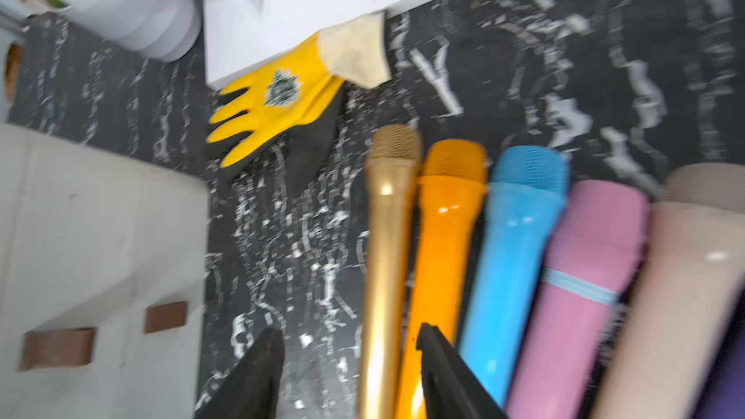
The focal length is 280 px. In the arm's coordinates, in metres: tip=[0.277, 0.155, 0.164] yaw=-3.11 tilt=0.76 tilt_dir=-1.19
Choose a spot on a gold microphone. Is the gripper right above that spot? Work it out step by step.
Gold microphone: at (389, 233)
Where the gripper would land: (405, 294)
Error right in the picture ≈ -0.010 m
Error up in the picture ≈ 0.043 m
Picture right, in the arm's axes = (cos(yaw), sin(yaw)) = (cos(-3.11), sin(-3.11)) = (-1.000, -0.032)
Picture up, in the arm's axes = (-sin(yaw), cos(yaw)) = (0.032, -1.000)
Move = error right × picture right + error up × picture up = -0.010 × (-1.000, -0.032) + 0.043 × (0.032, -1.000) = (0.011, -0.043) m
Goal = tip + move = (0.277, 0.155) + (0.011, -0.043) = (0.288, 0.112) m
Length of the move = √(0.011² + (-0.043)²) = 0.044 m
Lined up (within 0.02 m)? 0.044 ≥ 0.02, so no
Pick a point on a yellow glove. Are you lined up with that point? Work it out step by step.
Yellow glove: at (279, 105)
Where the gripper would land: (405, 294)
Error right in the picture ≈ -0.121 m
Error up in the picture ≈ 0.168 m
Picture right, in the arm's axes = (cos(yaw), sin(yaw)) = (cos(-3.11), sin(-3.11)) = (-1.000, -0.032)
Picture up, in the arm's axes = (-sin(yaw), cos(yaw)) = (0.032, -1.000)
Move = error right × picture right + error up × picture up = -0.121 × (-1.000, -0.032) + 0.168 × (0.032, -1.000) = (0.126, -0.164) m
Goal = tip + move = (0.277, 0.155) + (0.126, -0.164) = (0.403, -0.009) m
Length of the move = √(0.126² + (-0.164)²) = 0.207 m
Lined up (within 0.02 m)? 0.207 ≥ 0.02, so no
